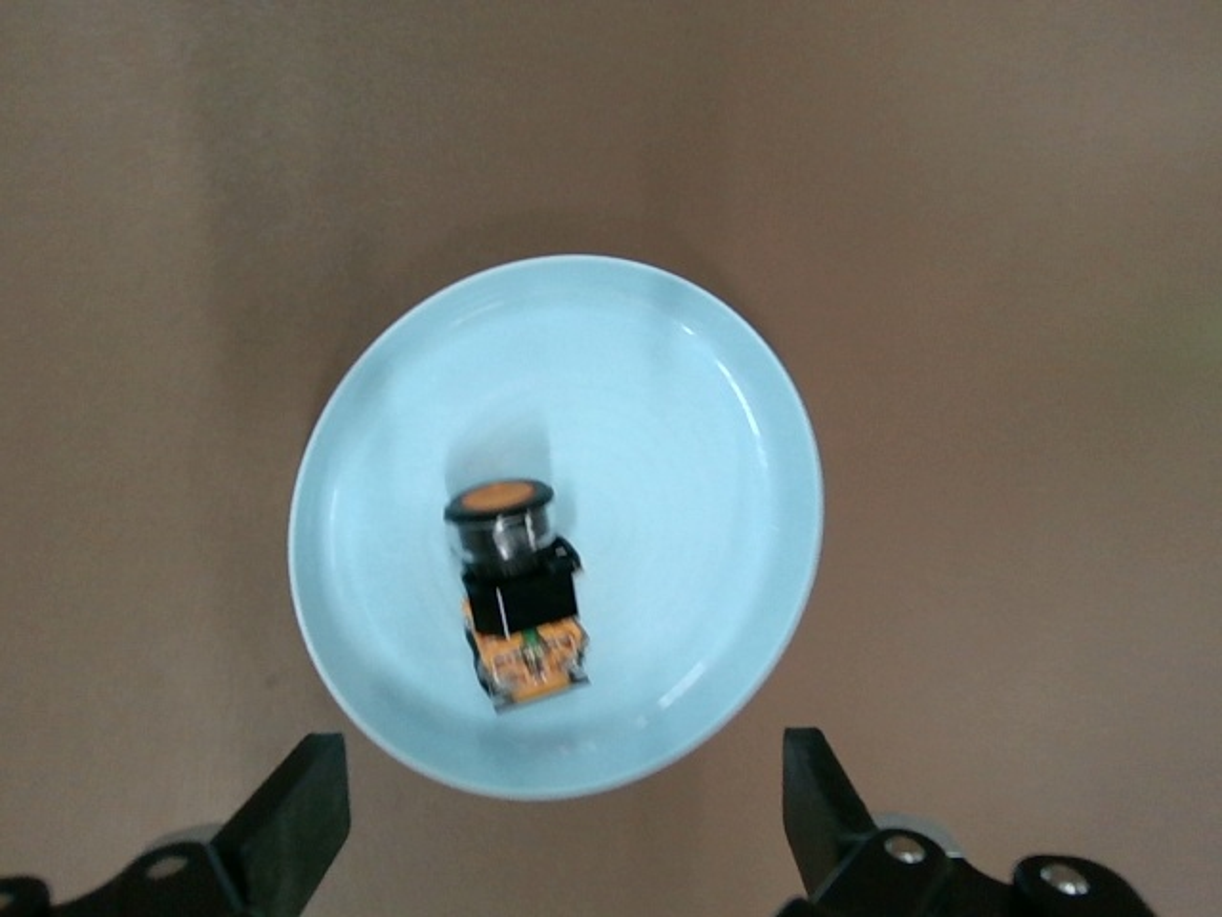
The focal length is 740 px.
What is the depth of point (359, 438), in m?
0.229
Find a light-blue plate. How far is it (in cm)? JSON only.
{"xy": [596, 377], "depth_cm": 25.6}
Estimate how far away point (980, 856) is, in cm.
37.0
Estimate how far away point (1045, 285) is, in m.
0.325
